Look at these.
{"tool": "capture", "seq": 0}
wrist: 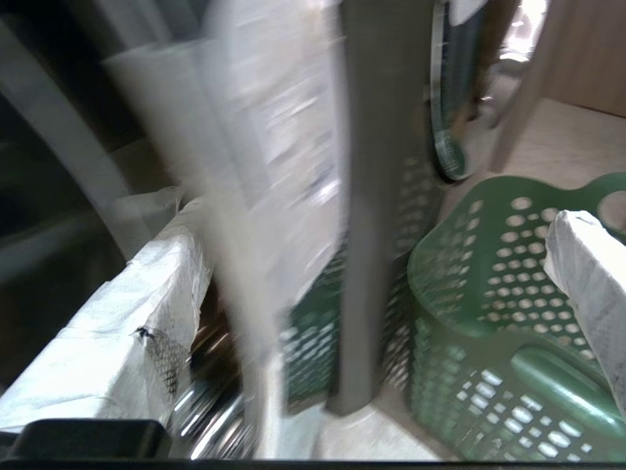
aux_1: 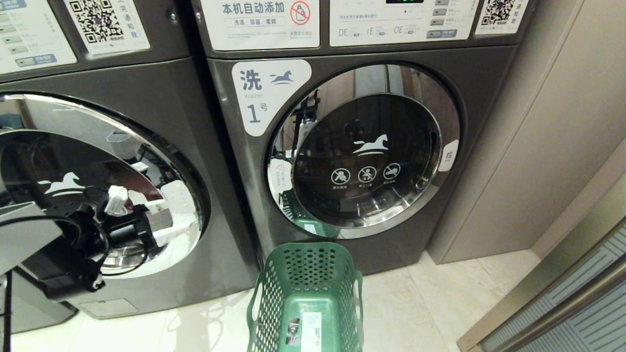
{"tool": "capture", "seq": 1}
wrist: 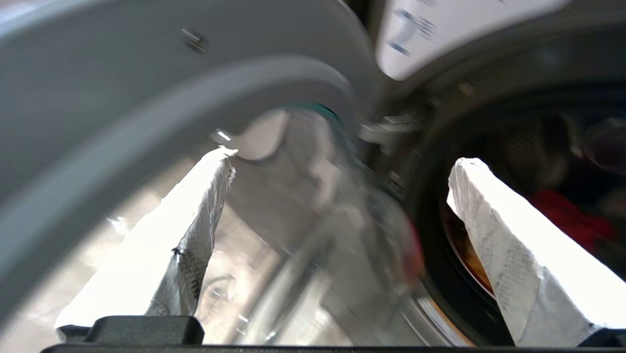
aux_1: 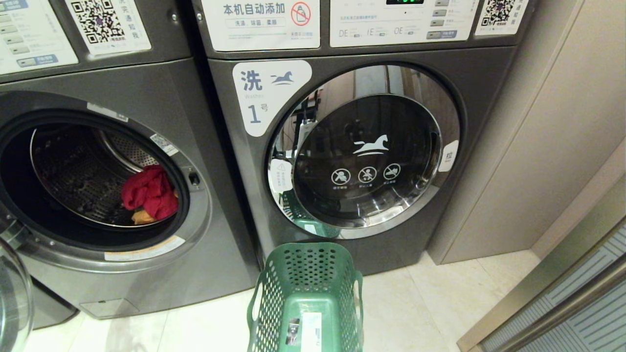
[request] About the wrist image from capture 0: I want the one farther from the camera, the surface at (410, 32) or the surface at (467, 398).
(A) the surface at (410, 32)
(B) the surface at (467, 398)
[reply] (B)
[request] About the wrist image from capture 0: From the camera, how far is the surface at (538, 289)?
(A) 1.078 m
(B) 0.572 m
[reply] (B)
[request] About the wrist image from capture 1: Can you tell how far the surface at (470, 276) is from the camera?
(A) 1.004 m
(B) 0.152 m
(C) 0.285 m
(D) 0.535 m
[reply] (D)
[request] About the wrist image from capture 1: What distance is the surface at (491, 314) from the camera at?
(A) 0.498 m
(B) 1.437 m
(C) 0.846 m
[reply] (A)
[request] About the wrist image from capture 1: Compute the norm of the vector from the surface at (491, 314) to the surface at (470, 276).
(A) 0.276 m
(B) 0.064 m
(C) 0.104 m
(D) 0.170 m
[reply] (B)
